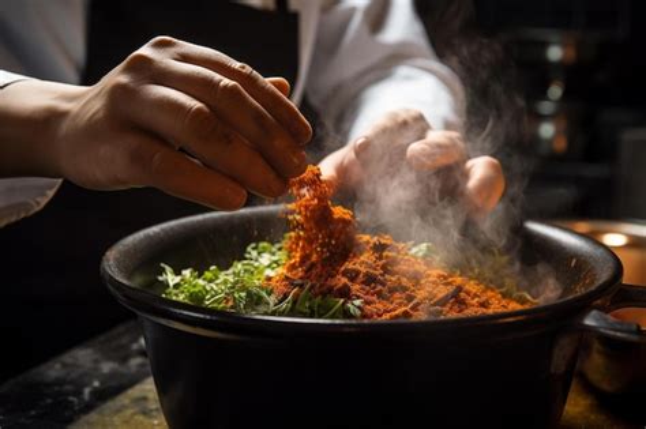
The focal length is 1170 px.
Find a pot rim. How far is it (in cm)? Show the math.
Position in the image: (338, 324)
Opposite edges: (109, 288), (612, 292)
Size in pixels = sqrt((612 - 109)^2 + (292 - 288)^2) = 503 px
Actual size: about 27.0 cm
Depth = focal length * actual size / size in pixels = 1170 * 27.0 / 503 = 62.8 cm
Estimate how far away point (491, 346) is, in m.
0.62
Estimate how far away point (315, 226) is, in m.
0.76
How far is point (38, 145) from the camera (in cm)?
70.7
